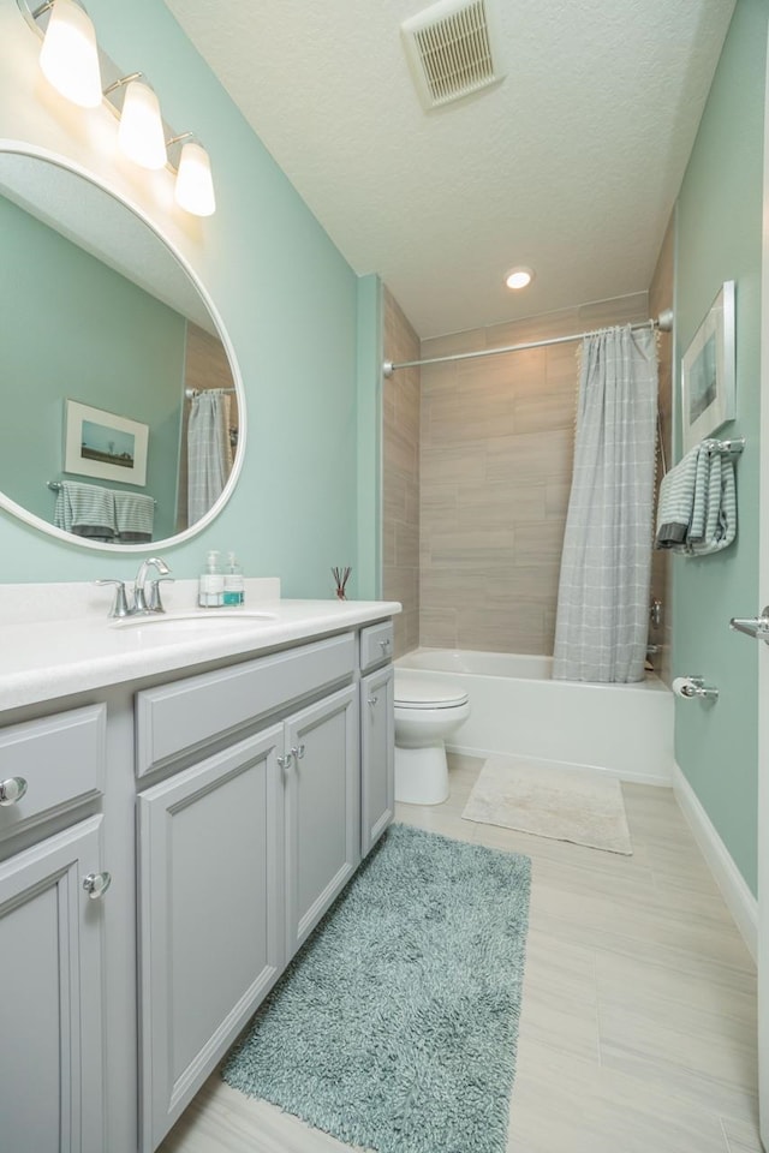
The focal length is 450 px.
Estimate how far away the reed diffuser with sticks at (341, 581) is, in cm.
217.6
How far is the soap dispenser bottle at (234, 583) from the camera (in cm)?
139.3
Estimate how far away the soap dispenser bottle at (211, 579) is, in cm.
132.8
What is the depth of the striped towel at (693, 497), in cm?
132.7
